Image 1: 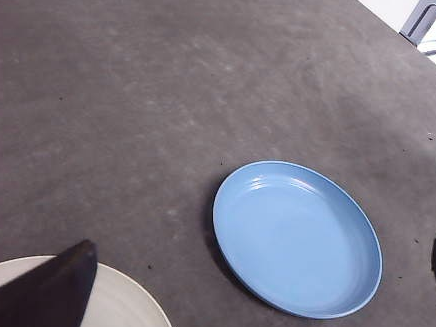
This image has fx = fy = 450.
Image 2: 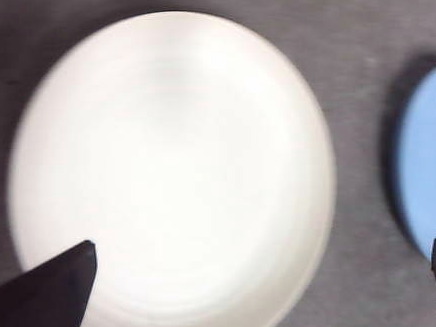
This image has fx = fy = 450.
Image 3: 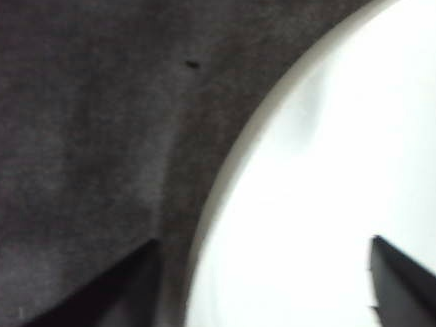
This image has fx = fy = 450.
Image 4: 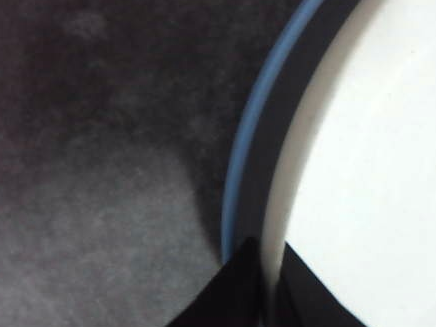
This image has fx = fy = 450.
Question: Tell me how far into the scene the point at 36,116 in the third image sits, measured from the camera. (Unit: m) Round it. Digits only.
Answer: 0.11

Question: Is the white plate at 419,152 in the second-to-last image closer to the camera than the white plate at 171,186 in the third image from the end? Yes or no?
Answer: Yes.

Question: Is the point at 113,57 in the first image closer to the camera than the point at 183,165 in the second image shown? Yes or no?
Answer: No.

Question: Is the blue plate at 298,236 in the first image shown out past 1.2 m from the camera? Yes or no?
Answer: No.

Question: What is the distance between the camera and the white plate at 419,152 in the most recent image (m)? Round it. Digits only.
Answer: 0.15

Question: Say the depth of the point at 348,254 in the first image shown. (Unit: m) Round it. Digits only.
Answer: 0.51

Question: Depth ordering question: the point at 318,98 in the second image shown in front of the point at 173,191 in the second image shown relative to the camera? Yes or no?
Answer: No.

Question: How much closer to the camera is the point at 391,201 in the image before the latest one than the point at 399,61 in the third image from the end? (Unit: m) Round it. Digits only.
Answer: 0.21

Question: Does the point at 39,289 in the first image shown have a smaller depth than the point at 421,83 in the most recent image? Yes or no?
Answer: Yes.

